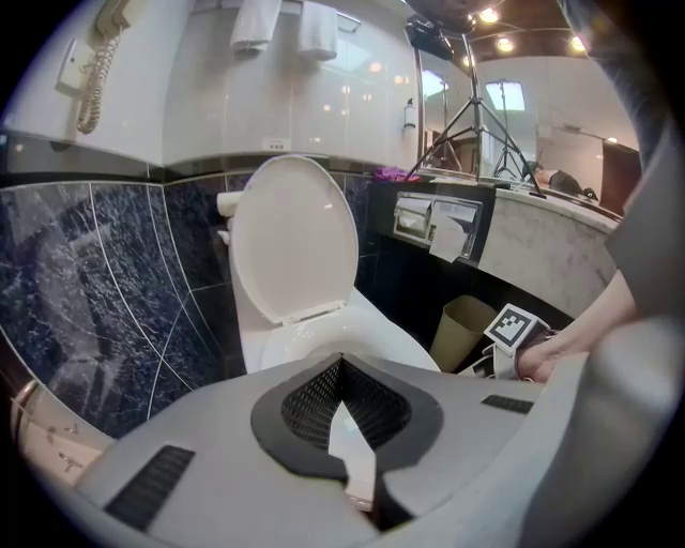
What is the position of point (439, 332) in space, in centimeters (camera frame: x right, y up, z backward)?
(46.6, -28.7, -66.0)

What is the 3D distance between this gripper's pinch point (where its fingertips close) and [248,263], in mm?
358

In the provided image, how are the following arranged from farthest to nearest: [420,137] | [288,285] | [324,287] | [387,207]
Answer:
1. [420,137]
2. [387,207]
3. [324,287]
4. [288,285]

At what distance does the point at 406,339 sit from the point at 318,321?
0.787 ft

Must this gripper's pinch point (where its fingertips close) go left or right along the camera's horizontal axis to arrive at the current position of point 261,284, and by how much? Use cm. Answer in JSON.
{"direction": "left", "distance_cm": 21.1}

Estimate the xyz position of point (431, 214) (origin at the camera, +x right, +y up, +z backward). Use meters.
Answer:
(0.303, 0.186, -0.474)

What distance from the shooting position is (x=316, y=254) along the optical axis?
0.46 m

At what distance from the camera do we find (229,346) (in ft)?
2.25

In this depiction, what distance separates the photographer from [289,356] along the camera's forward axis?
1.128 ft

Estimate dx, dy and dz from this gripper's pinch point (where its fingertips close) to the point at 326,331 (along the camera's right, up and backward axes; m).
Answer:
(-0.043, -0.111, -0.315)

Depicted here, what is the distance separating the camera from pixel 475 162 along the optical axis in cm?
65.5

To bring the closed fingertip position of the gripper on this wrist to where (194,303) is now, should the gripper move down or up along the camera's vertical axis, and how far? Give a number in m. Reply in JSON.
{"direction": "down", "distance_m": 0.079}

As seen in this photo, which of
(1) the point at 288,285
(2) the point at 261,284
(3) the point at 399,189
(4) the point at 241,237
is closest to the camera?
(4) the point at 241,237

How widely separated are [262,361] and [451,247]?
1.963 feet

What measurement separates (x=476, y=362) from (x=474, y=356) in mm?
706

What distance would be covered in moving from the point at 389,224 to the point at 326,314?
17.89 inches

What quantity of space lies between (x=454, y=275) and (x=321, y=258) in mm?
717

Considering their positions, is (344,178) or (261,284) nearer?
(261,284)

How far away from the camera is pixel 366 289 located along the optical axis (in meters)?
0.98

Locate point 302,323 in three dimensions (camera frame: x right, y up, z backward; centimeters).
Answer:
(-10.1, -14.2, -41.8)

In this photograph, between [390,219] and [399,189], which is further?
[390,219]

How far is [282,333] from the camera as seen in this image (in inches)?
15.13

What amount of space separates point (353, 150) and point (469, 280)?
0.82 metres

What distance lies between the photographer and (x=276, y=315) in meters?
0.42

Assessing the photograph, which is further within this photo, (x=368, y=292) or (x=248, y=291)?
(x=368, y=292)

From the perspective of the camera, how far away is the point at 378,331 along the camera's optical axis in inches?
16.57

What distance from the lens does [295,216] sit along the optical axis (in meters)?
0.41
